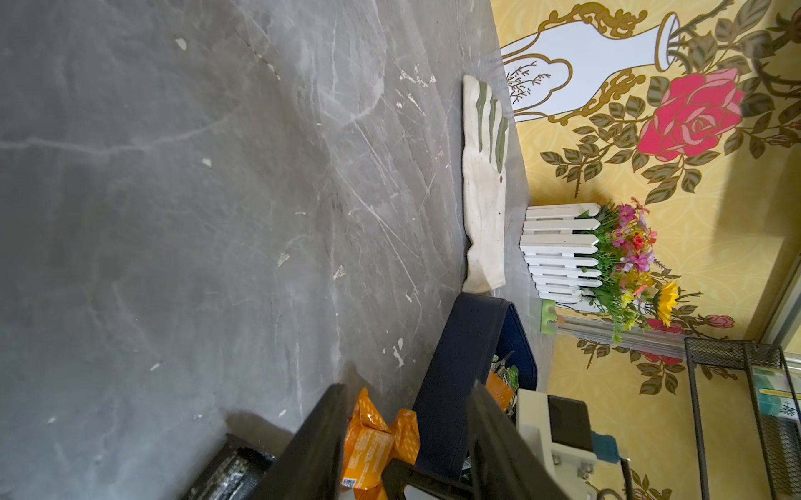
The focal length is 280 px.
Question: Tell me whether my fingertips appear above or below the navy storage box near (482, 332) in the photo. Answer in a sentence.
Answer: In the photo, the fingertips are below the navy storage box near (482, 332).

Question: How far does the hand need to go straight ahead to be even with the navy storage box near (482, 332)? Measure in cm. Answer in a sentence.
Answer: The remaining forward travel before the fingers are even with the navy storage box near (482, 332) is 15.5 centimetres.

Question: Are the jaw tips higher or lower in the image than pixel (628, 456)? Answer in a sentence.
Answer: In the image, the jaw tips appear higher than pixel (628, 456).

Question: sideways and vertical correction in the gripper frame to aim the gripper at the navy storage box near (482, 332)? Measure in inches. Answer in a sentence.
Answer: The sideways and vertical offset from the gripper's axis to the navy storage box near (482, 332) is 3.3 inches right and 4.7 inches down.

